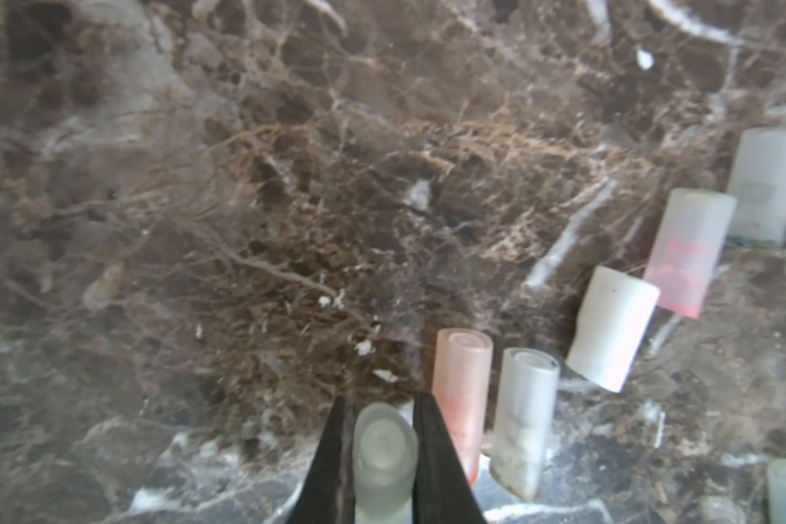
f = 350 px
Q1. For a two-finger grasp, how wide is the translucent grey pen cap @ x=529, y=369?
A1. About 0.6 inches across.

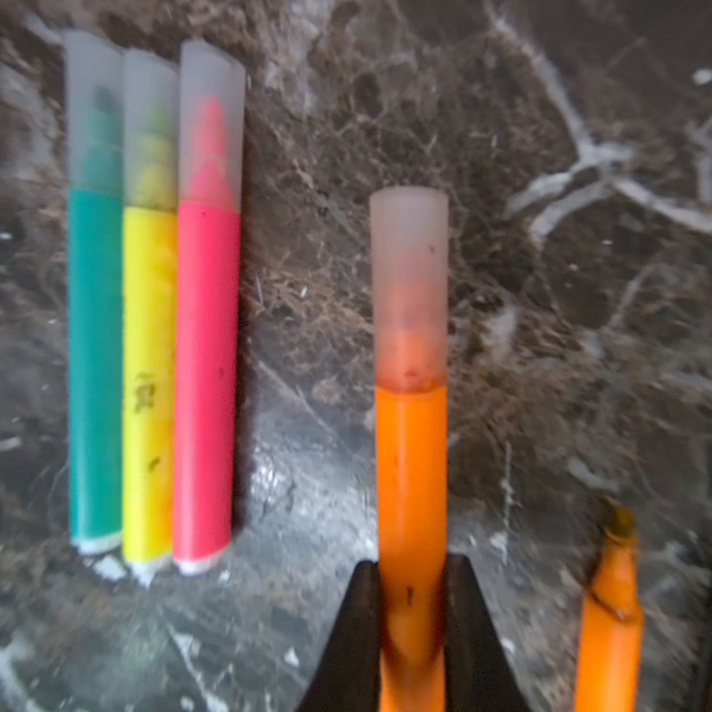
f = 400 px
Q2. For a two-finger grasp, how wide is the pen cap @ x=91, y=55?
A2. About 0.6 inches across.

